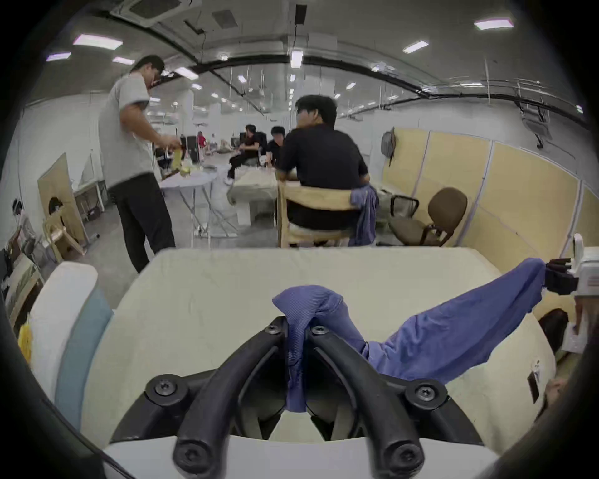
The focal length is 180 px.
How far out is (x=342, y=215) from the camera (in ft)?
3.05

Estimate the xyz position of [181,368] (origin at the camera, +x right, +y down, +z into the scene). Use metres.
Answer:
(-0.296, 0.319, 0.300)

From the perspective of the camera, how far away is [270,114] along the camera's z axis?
5.65 meters

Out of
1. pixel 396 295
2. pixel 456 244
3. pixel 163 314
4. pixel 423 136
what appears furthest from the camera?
pixel 423 136

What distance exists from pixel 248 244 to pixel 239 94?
689.9 centimetres

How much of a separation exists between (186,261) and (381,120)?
3.75m

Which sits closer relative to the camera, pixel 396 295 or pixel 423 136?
pixel 396 295

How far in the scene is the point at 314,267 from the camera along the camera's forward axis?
677 mm

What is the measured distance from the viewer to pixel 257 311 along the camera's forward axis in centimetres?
48.9

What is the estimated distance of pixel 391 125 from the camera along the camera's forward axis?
8.012 ft

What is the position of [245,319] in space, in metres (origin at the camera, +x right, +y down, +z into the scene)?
(-0.156, 0.226, 0.462)

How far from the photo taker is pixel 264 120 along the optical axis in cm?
575.1

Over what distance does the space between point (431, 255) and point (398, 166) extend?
2.18 m

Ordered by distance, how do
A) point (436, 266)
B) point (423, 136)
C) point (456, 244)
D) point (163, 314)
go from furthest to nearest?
1. point (423, 136)
2. point (456, 244)
3. point (436, 266)
4. point (163, 314)

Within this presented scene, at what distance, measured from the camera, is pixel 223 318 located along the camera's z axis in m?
0.45

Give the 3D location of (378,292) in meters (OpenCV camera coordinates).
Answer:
(0.278, 0.185, 0.571)

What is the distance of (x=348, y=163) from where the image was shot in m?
0.86

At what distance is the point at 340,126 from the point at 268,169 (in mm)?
5175

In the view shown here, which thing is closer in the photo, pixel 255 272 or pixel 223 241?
pixel 255 272

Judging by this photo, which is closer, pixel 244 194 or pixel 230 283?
pixel 230 283

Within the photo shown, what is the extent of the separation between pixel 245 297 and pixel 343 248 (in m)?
0.48

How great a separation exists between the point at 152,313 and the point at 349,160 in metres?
1.09

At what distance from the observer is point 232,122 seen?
222.91 inches
